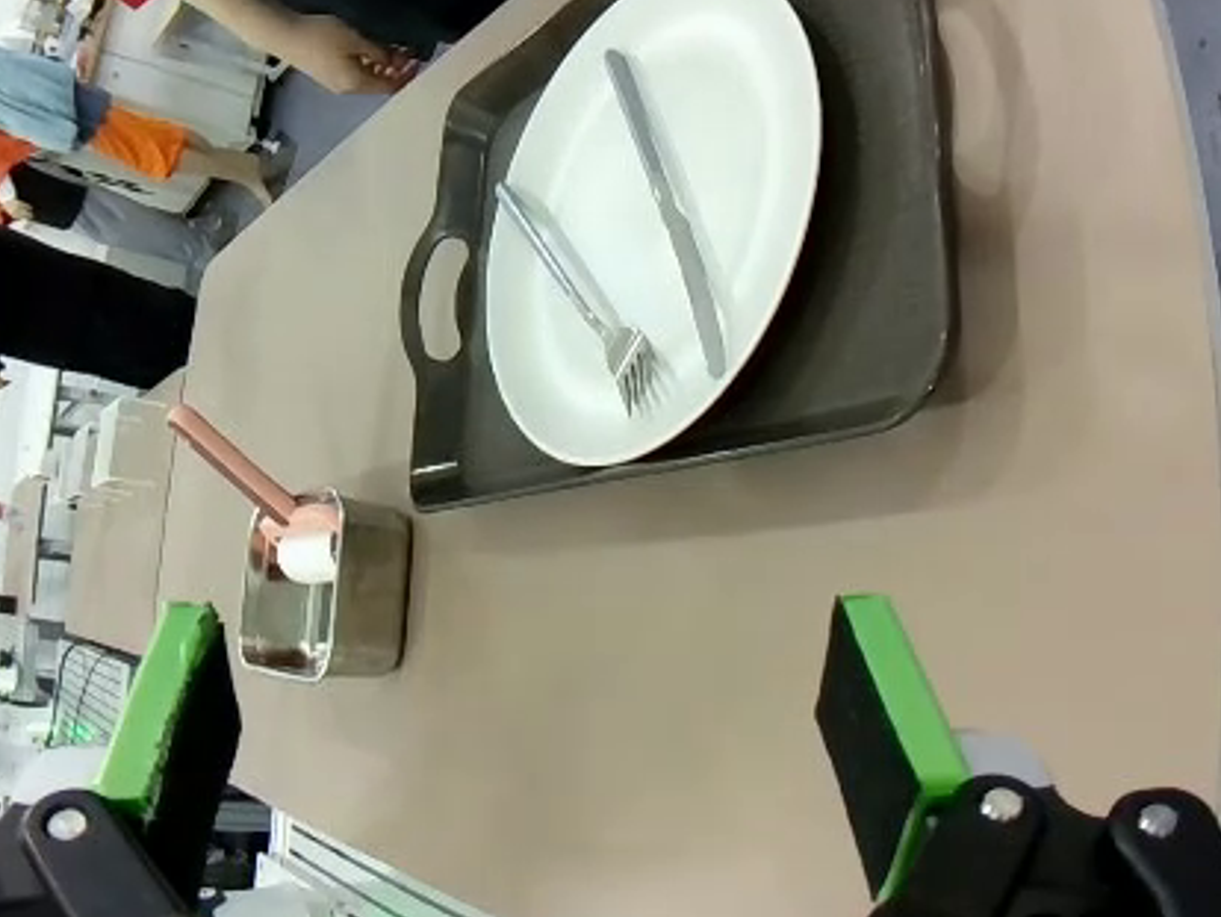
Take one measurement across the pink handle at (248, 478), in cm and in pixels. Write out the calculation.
Real size ≈ 10.6 cm
Edge pixels: (173, 411), (290, 515)
Size in the image = √((290 − 173)² + (515 − 411)²) = 157 px
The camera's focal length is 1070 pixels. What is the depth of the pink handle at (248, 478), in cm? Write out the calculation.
Depth = focal length × real size ÷ size in the image = 1070 × 10.6 ÷ 157 = 72.2 cm
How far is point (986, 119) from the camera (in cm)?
38.0
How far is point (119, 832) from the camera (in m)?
0.090
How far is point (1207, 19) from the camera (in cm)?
116.8
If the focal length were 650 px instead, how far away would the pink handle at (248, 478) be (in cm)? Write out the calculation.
Depth = focal length × real size ÷ size in the image = 650 × 10.6 ÷ 157 = 43.9 cm
